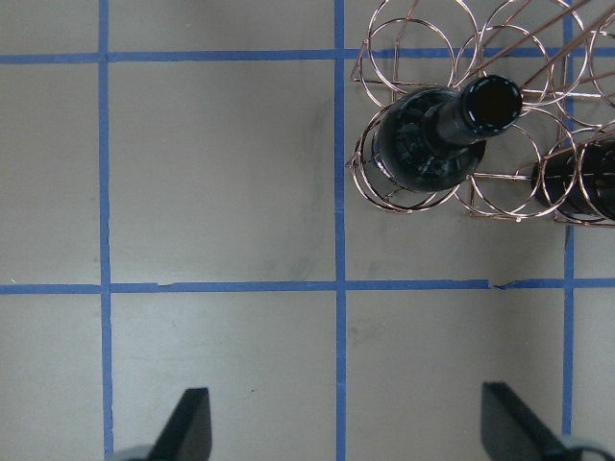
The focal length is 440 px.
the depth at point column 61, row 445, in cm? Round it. 47 cm.
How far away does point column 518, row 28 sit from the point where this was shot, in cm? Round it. 45 cm.
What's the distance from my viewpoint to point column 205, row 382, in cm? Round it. 46 cm.
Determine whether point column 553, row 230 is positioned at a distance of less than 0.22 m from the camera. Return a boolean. False
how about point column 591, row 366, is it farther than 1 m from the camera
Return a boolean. False
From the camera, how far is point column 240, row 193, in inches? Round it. 18 in.
